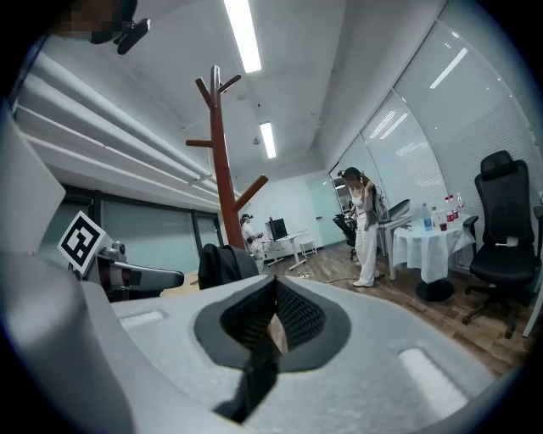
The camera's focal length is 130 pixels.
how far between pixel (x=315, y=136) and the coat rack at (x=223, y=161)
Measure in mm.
Approximately 4417 millimetres
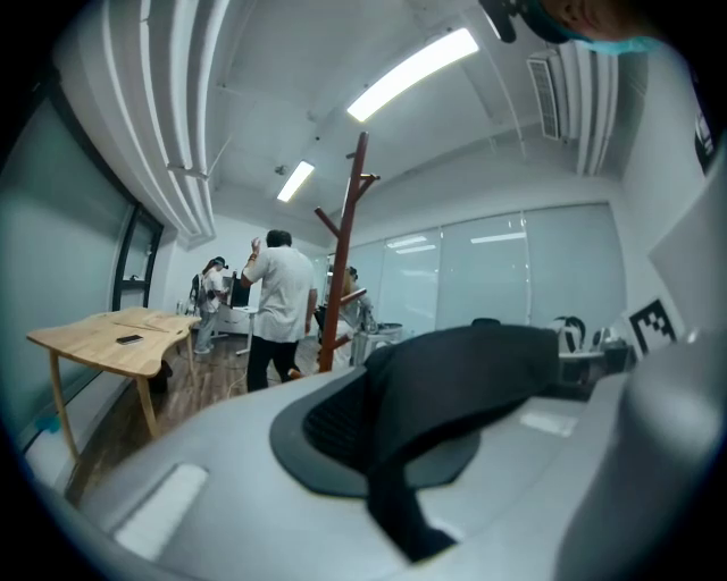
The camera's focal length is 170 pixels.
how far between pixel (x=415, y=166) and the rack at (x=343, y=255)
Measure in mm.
Approximately 2983 millimetres
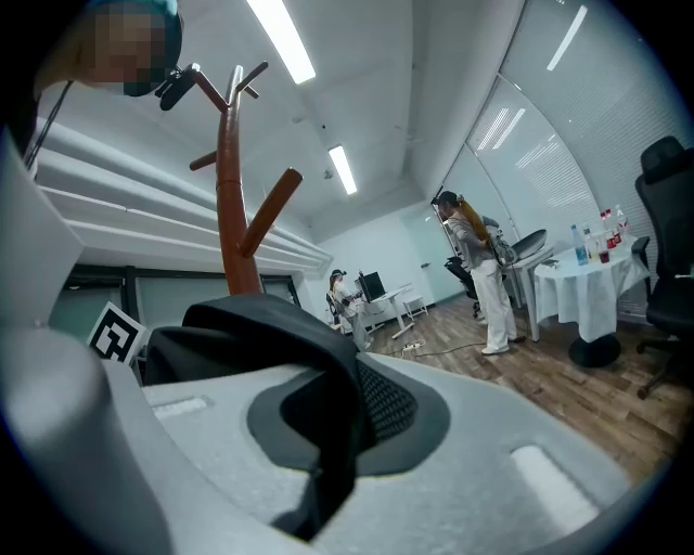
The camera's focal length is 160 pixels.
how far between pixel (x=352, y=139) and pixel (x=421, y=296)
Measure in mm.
Approximately 3485 millimetres
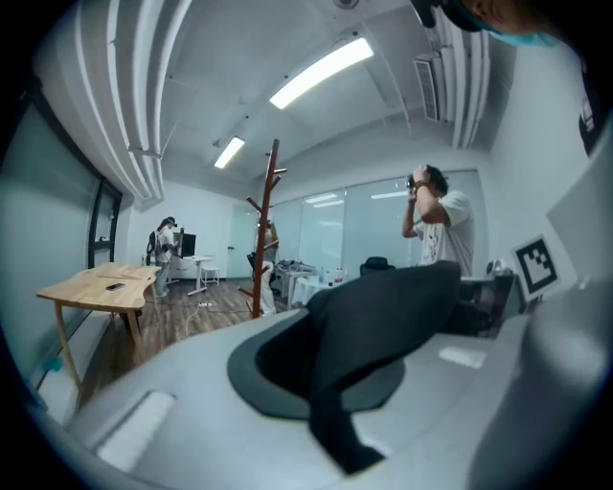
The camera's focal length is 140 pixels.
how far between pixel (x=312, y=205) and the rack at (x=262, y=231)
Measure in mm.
Approximately 2701 millimetres
